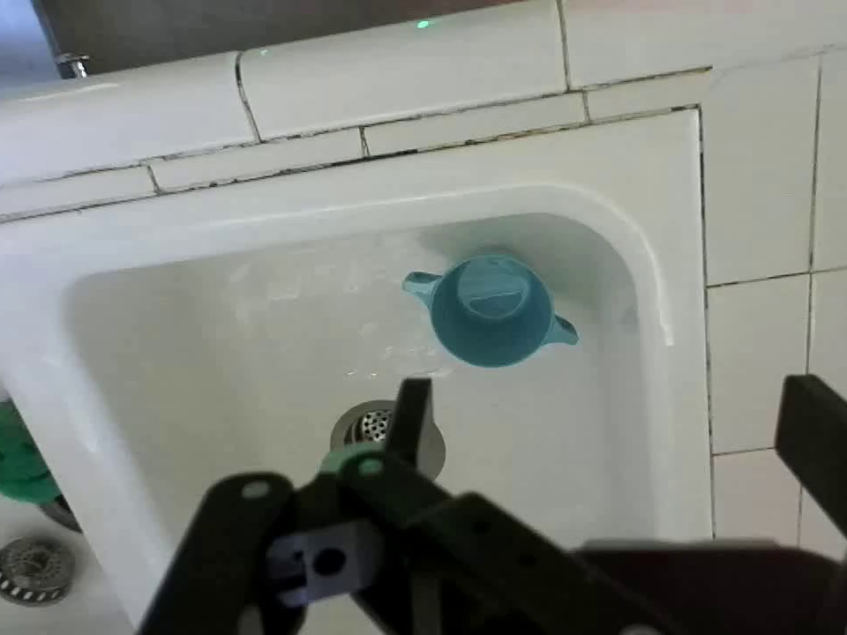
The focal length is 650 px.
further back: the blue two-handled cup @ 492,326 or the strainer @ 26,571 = the strainer
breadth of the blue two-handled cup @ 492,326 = 9.9 centimeters
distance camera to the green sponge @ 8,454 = 60.0 centimeters
